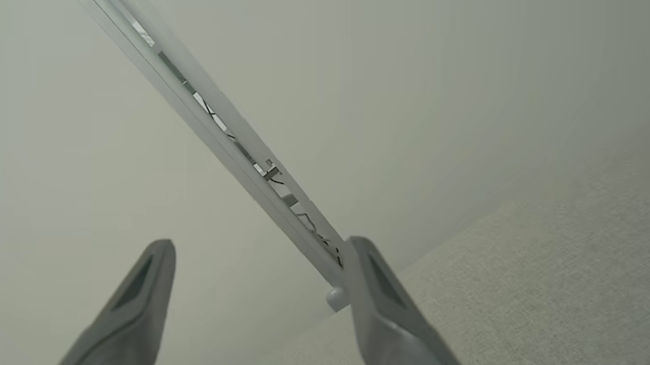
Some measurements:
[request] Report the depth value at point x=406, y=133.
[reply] 68.3 cm
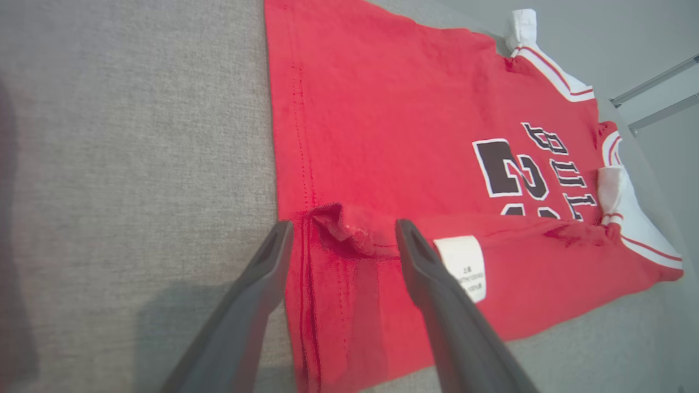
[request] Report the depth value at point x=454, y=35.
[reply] 21.6 cm
